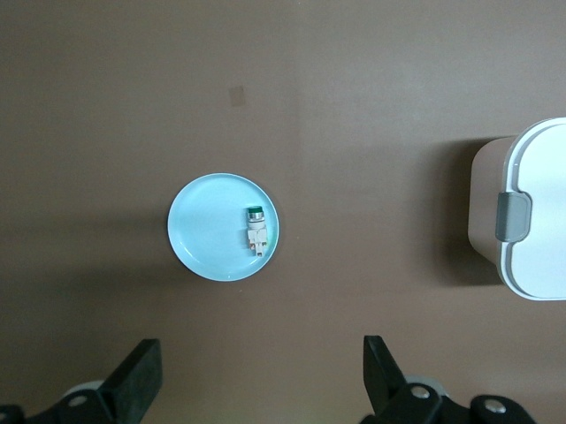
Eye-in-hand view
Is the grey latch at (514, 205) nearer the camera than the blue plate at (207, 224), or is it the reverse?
The grey latch
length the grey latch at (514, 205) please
Approximately 63 millimeters
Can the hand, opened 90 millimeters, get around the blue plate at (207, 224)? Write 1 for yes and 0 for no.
0
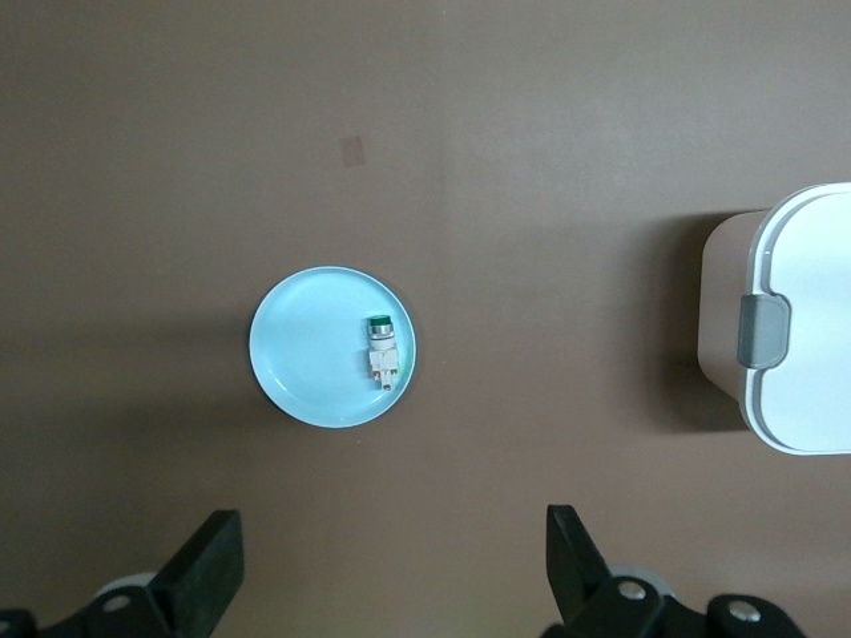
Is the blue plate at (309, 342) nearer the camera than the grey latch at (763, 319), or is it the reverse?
The grey latch
